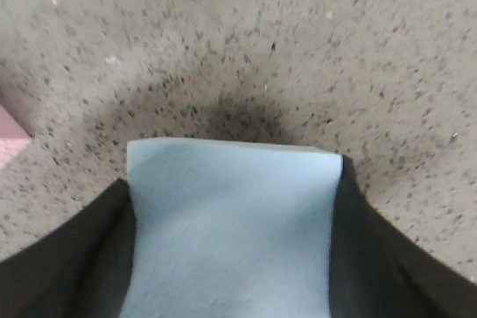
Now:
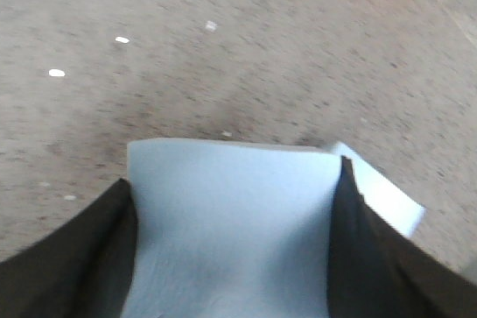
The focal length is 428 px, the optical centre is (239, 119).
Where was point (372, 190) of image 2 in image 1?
out of view
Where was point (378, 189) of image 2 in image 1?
out of view
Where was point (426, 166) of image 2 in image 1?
out of view
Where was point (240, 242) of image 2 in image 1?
moved
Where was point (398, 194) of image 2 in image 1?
out of view
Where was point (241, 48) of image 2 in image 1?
out of view
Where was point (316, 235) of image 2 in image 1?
moved
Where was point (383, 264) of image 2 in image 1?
on the gripper
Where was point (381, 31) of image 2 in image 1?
out of view
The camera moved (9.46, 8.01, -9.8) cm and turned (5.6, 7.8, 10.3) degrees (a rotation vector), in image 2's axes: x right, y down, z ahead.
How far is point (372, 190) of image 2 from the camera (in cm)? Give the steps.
Match in image 1: out of view, so can't triangulate
Estimated depth ≈ 23.7 cm
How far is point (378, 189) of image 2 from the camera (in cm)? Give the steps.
Match in image 1: out of view, so can't triangulate
Estimated depth ≈ 23.8 cm
